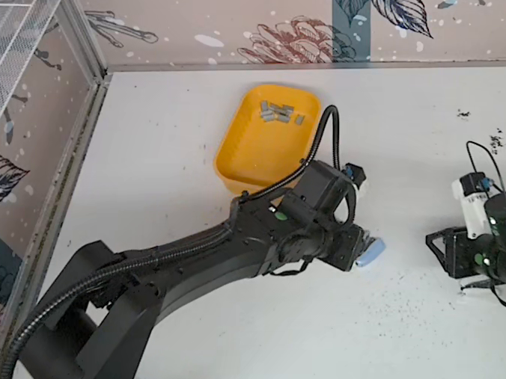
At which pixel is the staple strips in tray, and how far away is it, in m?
(269, 111), 1.147 m
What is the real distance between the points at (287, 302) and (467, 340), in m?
0.292
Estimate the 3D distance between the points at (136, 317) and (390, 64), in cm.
93.4
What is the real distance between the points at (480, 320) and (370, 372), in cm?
19.5
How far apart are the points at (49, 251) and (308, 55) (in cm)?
65.7
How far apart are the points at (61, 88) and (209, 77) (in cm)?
31.1
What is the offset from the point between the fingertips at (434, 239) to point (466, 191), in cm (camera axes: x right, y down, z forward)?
3.1, -8.9, -8.2
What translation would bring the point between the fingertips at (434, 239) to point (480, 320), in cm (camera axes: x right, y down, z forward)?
7.2, 12.9, -0.4
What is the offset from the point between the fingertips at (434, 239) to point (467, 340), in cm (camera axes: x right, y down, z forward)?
4.8, 15.4, -1.9
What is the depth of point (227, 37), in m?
1.227
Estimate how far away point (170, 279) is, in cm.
49.0
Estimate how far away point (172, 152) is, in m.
1.111
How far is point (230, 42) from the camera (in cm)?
123.7
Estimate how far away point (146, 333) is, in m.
0.458
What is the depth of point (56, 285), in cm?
47.3
